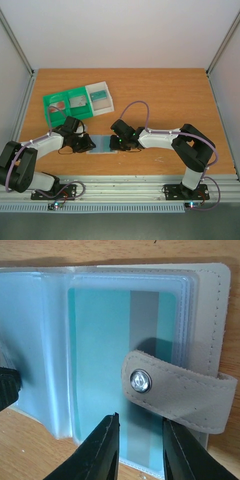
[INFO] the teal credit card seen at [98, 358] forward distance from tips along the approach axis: 2.0 cm
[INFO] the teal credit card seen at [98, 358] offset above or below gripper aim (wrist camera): 2.4 cm up
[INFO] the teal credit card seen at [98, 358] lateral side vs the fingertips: Left
